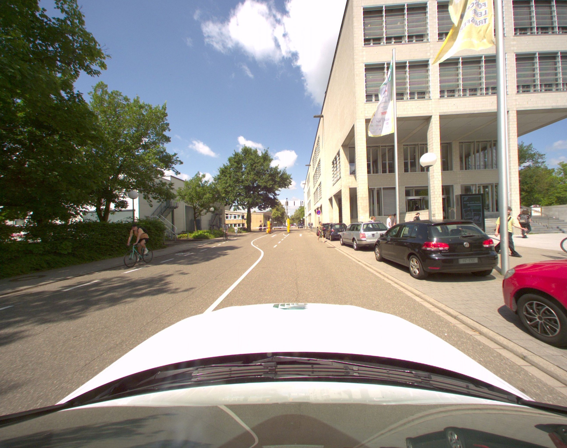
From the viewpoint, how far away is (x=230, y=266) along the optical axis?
7667 millimetres

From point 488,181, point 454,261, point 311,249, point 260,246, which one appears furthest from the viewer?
point 488,181

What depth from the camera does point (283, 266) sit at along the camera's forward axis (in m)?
7.63

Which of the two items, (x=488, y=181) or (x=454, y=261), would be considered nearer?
(x=454, y=261)

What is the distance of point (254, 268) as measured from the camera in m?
7.23

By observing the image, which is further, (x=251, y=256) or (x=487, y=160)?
(x=487, y=160)

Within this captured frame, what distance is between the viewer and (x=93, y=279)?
6739 millimetres

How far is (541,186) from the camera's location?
39.9m

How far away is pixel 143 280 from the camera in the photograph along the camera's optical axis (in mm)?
6298

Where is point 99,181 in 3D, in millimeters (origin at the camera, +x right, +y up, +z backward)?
(-8724, 1897, -9853)

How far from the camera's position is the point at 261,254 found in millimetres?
10931

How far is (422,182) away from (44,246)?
2657cm

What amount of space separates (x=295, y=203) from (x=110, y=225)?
27.9 meters

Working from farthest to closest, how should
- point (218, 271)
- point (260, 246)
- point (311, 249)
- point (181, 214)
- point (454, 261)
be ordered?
point (181, 214) → point (260, 246) → point (311, 249) → point (218, 271) → point (454, 261)

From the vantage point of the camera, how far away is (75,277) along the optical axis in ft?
24.0

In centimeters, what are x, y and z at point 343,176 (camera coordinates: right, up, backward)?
(560, 455, -2122)

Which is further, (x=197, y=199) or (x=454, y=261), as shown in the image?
(x=197, y=199)

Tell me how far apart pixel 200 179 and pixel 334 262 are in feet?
78.3

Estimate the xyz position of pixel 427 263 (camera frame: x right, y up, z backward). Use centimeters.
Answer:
(331, -96, -501)

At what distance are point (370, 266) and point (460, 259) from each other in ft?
9.02

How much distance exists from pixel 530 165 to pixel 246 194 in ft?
202

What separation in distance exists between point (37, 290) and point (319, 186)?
38.9m

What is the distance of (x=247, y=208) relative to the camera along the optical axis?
46.8 metres
